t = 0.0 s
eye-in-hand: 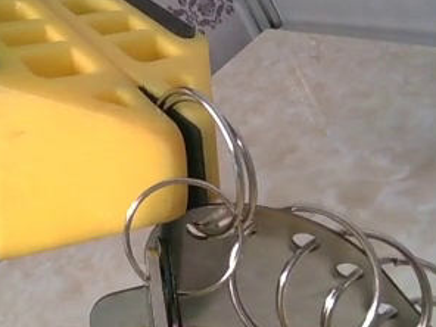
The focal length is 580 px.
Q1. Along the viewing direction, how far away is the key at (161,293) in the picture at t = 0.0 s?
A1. about 8.7 centimeters

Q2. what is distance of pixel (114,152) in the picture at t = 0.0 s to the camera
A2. about 9.0 centimeters

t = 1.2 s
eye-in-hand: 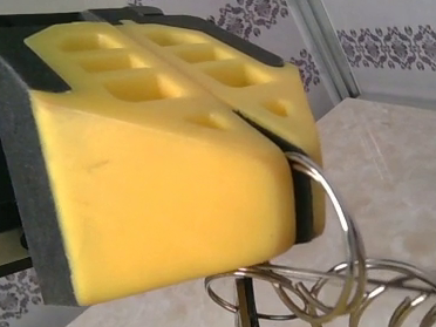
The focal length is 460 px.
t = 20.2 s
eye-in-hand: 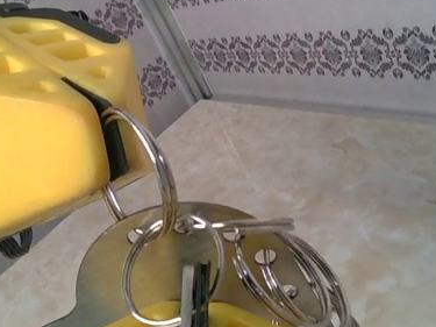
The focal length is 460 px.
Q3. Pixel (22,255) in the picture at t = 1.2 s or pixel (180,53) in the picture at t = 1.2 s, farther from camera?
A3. pixel (22,255) in the picture at t = 1.2 s

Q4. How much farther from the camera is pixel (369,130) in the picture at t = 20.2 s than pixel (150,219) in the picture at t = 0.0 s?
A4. 49.4 centimeters

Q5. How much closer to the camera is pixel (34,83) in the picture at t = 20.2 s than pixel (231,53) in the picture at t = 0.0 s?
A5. 80.4 centimeters

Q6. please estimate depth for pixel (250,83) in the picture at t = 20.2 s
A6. about 80.3 centimeters

